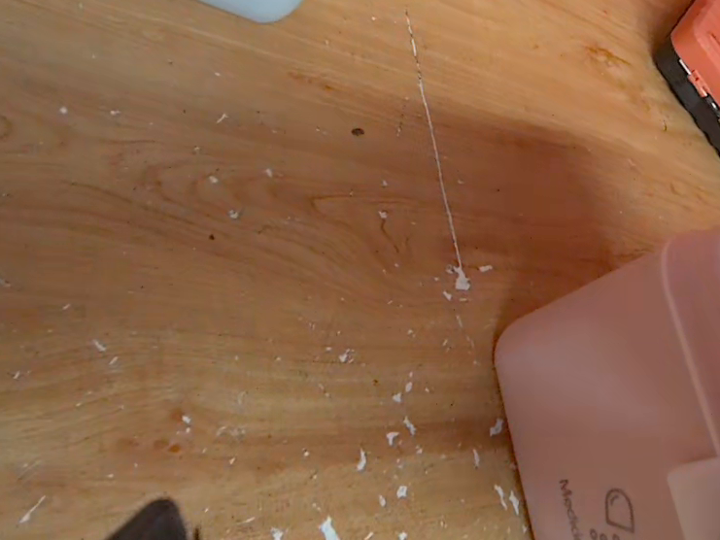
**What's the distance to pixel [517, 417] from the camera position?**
approx. 34.9 cm

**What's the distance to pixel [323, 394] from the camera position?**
approx. 31.8 cm

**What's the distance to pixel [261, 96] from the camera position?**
approx. 34.9 cm

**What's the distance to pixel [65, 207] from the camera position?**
approx. 29.2 cm

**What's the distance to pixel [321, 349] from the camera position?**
approx. 32.4 cm

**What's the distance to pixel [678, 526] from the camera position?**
approx. 25.9 cm

